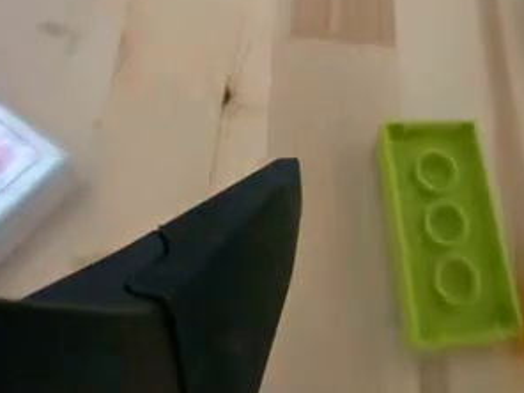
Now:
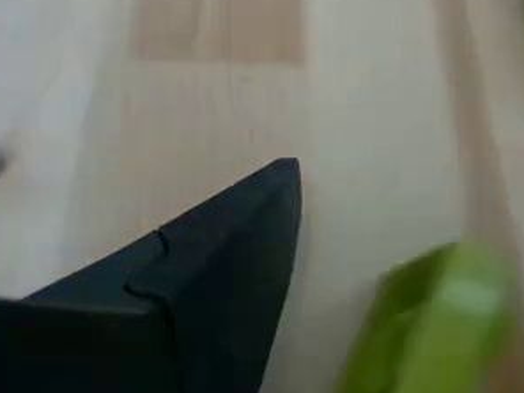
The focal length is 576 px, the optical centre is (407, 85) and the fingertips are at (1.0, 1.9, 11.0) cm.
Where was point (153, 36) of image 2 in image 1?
[303, 23]
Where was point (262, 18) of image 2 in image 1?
[368, 15]
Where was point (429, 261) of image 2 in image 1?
[469, 200]
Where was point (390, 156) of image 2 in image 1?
[448, 113]
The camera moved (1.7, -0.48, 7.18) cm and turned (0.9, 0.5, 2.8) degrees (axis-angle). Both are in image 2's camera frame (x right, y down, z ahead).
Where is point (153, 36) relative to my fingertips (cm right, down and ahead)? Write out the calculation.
Same point in image 1: (303, 23)
Lens distortion: small
Without the rotation = (303, 23) rotated by (-0.9, -0.5, -2.8) degrees = (295, 37)
Disparity in x = 295 - 153 = 142 px
Pixels from centre = 295 - 407 = -112 px
Depth = (focal length · move right - pixels from centre · move ahead) / disparity = (576 · 1.7 - (-112) · 7.18) / 142 = (979.2 - (-804.16)) / 142 = 1783.36 / 142 = 12.6 cm
Right of the camera = (x - centre x) · depth / focal length = (153 - 407) · 12.6 / 576 = -5.6 cm
Down from the camera = (y - centre y) · depth / focal length = (36 - 85) · 12.6 / 576 = -1.1 cm
Offset = (right, down, depth) - fingertips = (-5.6, -1.1, 12.6) - (1.0, 1.9, 11.0) = (-6.6, -3.0, 1.6) cm
Between the fingers? no
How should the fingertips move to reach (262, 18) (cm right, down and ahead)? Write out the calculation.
Same point in image 1: (368, 15)
Lens distortion: small
Without the rotation = (368, 15) rotated by (-0.9, -0.5, -2.8) degrees = (360, 26)
Disparity in x = 360 - 262 = 98 px
Pixels from centre = 360 - 407 = -47 px
Depth = (focal length · move right - pixels from centre · move ahead) / disparity = (576 · 1.7 - (-47) · 7.18) / 98 = (979.2 - (-337.46)) / 98 = 1316.66 / 98 = 13.4 cm
Right of the camera = (x - centre x) · depth / focal length = (262 - 407) · 13.4 / 576 = -3.4 cm
Down from the camera = (y - centre y) · depth / focal length = (18 - 85) · 13.4 / 576 = -1.6 cm
Offset = (right, down, depth) - fingertips = (-3.4, -1.6, 13.4) - (1.0, 1.9, 11.0) = (-4.4, -3.5, 2.4) cm
Between the fingers? no
